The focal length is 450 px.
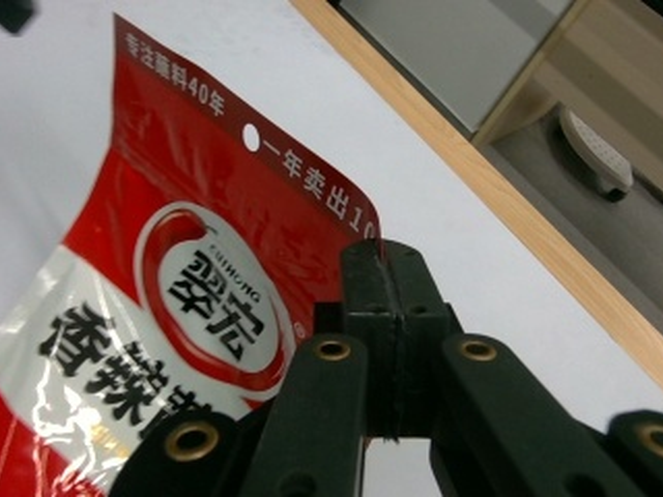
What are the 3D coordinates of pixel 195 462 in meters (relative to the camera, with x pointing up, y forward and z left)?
(-0.025, 0.052, 0.016)

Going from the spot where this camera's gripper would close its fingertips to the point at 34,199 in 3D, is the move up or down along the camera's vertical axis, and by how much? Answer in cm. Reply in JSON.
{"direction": "up", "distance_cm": 3.5}

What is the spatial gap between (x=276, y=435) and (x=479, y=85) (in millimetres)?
1554

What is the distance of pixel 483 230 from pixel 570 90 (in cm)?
112.3

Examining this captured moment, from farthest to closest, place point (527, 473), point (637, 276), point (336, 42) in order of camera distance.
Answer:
point (637, 276) → point (336, 42) → point (527, 473)

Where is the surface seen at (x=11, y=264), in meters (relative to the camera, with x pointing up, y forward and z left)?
(-0.008, 0.242, 0.172)

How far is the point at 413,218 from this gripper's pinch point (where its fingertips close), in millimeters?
264

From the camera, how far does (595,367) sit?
13.46 inches

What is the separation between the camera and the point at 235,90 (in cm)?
38.6

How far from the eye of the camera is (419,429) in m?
0.083

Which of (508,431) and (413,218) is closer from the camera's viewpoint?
(508,431)

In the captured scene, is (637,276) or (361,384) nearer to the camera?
(361,384)

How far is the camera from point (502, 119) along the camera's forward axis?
1486 mm

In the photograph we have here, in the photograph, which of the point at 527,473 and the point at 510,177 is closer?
the point at 527,473

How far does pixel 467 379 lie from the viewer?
0.064m

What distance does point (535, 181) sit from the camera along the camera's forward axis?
1.590m

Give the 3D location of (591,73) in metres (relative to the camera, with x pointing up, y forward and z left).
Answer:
(0.479, 1.212, -0.711)

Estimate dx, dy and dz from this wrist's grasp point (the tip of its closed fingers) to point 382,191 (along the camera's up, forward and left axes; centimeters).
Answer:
(5.4, 26.1, -3.2)

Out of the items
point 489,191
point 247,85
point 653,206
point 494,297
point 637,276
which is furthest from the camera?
point 653,206

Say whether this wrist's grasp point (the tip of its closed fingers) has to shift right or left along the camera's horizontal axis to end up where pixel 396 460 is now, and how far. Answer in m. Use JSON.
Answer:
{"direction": "right", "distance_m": 0.026}

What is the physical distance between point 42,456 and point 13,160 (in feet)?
0.612

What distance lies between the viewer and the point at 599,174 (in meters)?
1.743

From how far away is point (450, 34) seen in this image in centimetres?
141.6

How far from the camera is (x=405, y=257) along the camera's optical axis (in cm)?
11.1

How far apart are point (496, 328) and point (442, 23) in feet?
4.444

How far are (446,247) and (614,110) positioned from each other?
114.3cm

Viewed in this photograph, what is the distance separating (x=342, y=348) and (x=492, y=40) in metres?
1.498
